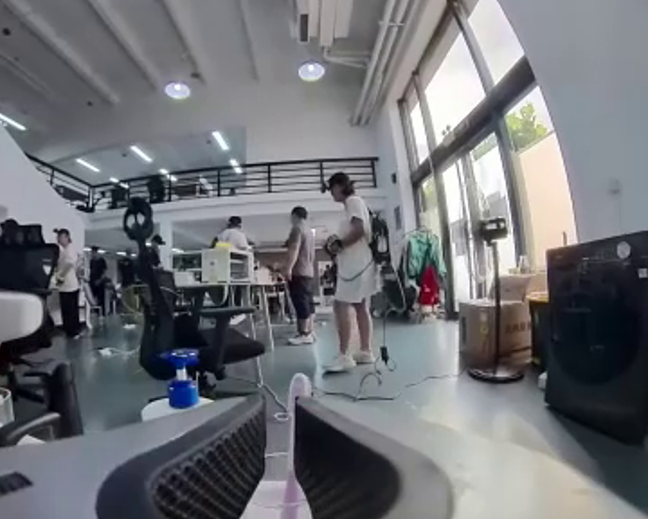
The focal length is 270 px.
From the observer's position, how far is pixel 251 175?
6.697 meters

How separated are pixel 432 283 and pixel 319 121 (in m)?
5.034

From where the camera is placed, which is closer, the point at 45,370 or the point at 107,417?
the point at 45,370

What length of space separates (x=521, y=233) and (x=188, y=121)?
25.506ft

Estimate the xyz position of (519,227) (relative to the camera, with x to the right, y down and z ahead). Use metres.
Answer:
(2.187, -0.349, 2.773)

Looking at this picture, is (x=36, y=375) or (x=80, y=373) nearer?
(x=36, y=375)

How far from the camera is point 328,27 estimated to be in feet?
13.909

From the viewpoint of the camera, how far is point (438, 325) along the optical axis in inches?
157.70

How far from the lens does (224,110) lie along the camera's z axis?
654.0cm

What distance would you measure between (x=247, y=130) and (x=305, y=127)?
5.023 ft

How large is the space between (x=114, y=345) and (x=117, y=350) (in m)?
0.404

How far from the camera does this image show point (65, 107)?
539.1 cm

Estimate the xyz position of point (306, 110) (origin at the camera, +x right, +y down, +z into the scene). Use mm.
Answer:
(-367, -3950, 6724)

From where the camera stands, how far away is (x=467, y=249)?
3904 mm

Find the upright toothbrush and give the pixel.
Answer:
(287, 518)

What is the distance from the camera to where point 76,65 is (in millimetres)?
4094

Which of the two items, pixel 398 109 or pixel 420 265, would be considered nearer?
pixel 420 265

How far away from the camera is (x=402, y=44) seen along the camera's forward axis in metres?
4.216
